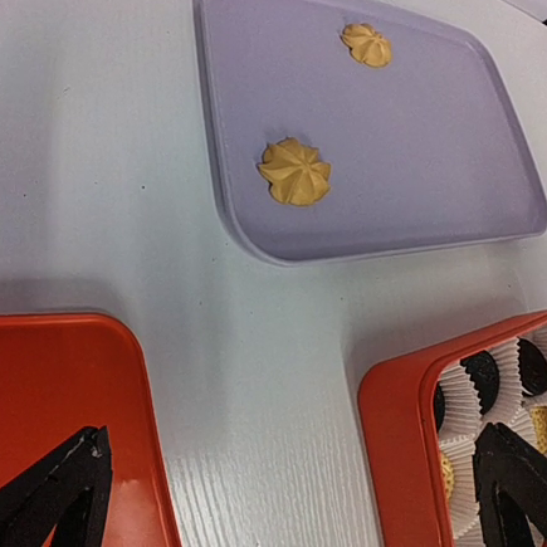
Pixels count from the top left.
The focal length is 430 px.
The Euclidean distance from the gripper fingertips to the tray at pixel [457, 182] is 28 centimeters.
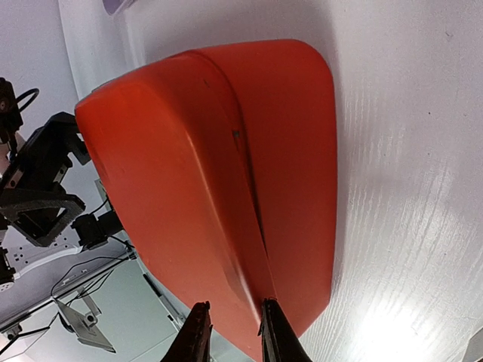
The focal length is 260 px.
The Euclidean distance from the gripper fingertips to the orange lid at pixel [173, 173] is 6 centimeters.
